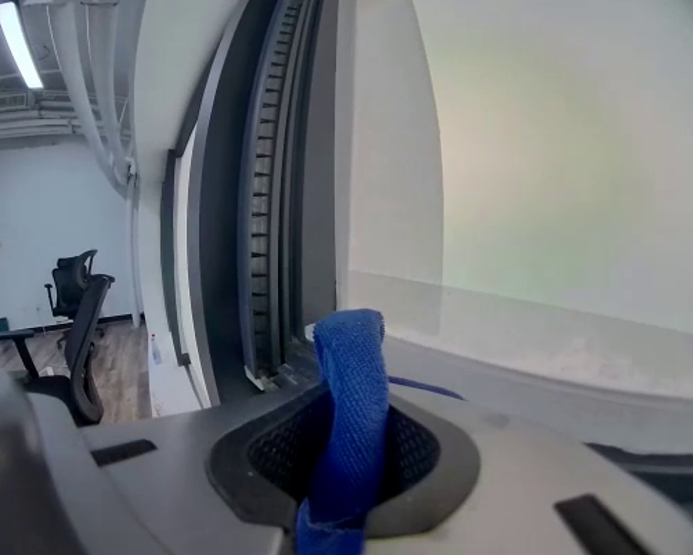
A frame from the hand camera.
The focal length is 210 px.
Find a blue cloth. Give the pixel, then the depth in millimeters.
(346, 418), 70 millimetres
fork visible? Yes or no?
no
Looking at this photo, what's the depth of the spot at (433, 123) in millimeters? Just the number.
126
